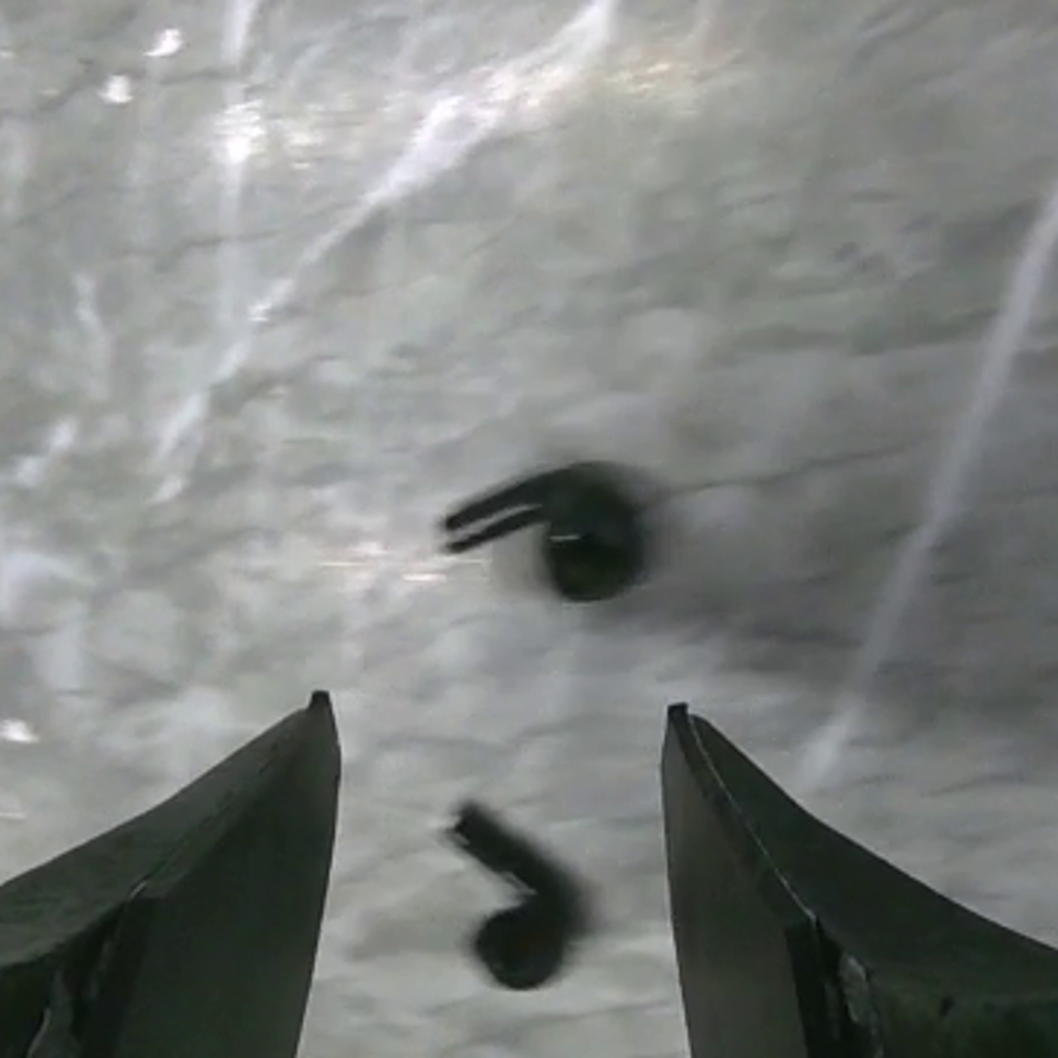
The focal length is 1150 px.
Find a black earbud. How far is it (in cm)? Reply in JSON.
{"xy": [526, 942], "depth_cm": 18.3}
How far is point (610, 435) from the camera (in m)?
0.157
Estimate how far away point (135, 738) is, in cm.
21.0
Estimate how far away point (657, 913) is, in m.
0.187
